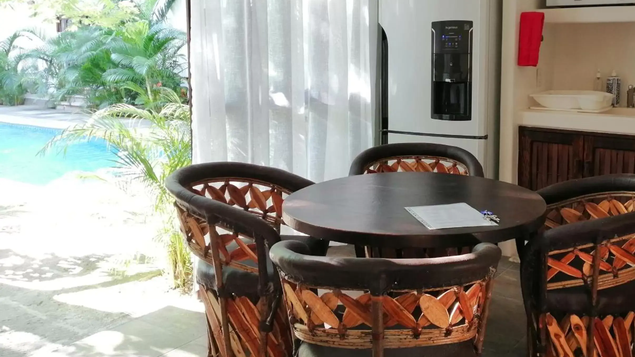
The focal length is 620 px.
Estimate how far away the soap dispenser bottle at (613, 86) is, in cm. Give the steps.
Edges: (613, 71), (613, 106)
True size: about 22.0 cm
Size in the image = 106 - 71 = 35 px
Distance = focal length * true size / size in the image = 620 * 22.0 / 35 = 389.7 cm
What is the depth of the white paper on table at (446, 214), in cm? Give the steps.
Edges: (404, 207), (498, 222)
True size: about 29.6 cm
Size in the image = sqrt((498 - 404)^2 + (222 - 207)^2) = 95 px
Distance = focal length * true size / size in the image = 620 * 29.6 / 95 = 193.2 cm
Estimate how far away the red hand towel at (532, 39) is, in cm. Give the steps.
Edges: (532, 11), (528, 66)
True size: about 31.2 cm
Size in the image = sqrt((532 - 528)^2 + (66 - 11)^2) = 55 px
Distance = focal length * true size / size in the image = 620 * 31.2 / 55 = 351.7 cm
